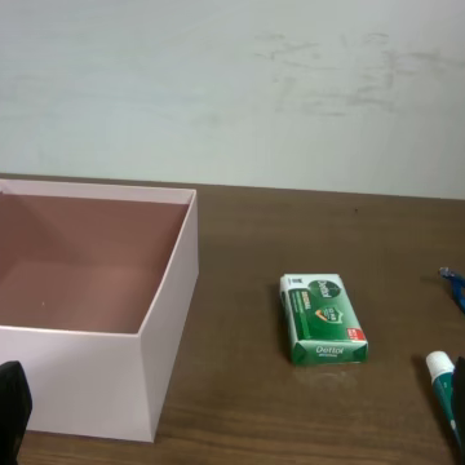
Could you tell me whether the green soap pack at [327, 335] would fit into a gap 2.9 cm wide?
no
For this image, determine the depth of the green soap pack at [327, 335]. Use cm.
31.5
